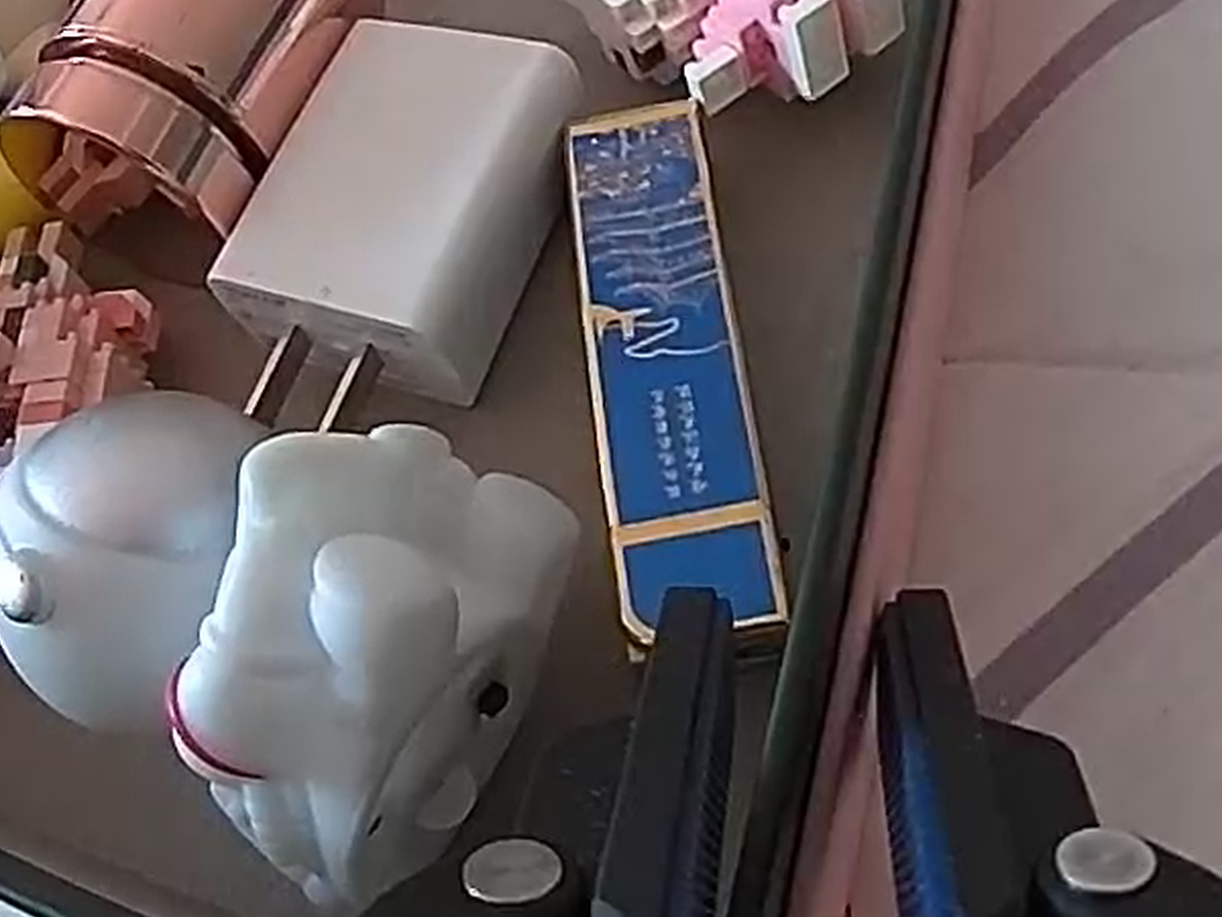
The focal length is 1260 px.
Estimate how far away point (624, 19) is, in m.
0.182
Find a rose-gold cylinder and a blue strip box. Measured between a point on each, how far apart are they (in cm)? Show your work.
Rose-gold cylinder: at (210, 47), depth ≈ 16.4 cm
Blue strip box: at (669, 353), depth ≈ 15.7 cm
Difference across the image ≈ 8.1 cm
Depth difference = 16.4 − 15.7 = 0.7 cm
Distance = √(difference across the image² + depth difference²) = √(8.1² + 0.7²) = 8.1 cm
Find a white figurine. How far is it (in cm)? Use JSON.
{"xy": [353, 618], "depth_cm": 10.9}
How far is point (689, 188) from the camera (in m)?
0.170
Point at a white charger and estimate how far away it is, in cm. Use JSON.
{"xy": [394, 190], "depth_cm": 16.5}
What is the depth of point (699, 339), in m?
0.158
